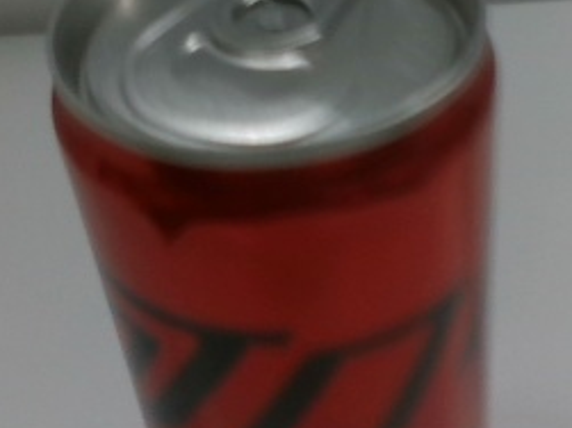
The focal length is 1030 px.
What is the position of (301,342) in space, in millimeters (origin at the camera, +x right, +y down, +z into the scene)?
(2, 18, 148)

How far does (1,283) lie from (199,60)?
156mm

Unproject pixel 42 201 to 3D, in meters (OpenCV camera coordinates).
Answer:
(-0.073, -0.004, 0.315)

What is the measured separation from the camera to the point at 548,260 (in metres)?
0.275

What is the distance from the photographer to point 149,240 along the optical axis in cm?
14.8

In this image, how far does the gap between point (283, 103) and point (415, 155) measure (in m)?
0.022

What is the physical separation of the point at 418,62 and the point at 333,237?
0.106 ft

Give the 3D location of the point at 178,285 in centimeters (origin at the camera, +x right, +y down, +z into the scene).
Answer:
(-1.5, 1.0, 14.8)

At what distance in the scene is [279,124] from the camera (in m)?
0.147

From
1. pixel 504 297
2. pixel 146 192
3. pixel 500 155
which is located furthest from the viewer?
pixel 500 155

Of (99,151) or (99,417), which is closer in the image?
(99,151)

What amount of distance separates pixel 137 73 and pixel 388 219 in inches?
1.83

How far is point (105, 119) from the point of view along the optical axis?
0.148 meters

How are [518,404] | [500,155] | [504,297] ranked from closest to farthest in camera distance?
[518,404] → [504,297] → [500,155]

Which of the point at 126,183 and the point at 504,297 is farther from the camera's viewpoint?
the point at 504,297

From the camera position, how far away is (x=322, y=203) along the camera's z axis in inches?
5.46

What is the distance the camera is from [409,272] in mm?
146

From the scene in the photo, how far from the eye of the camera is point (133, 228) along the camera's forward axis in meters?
0.149

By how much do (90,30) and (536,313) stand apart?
143 millimetres

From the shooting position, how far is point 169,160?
5.60 inches

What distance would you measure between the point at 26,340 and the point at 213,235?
0.483ft

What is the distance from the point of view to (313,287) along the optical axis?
14.3 centimetres

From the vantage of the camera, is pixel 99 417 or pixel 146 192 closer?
pixel 146 192
